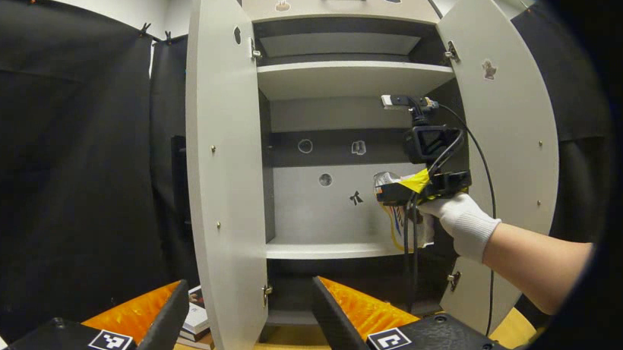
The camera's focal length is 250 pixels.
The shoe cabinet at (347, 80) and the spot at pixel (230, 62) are 33 centimeters apart.
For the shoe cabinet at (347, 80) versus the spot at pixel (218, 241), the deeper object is the shoe cabinet at (347, 80).
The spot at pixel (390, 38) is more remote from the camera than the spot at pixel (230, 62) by 25 centimeters.
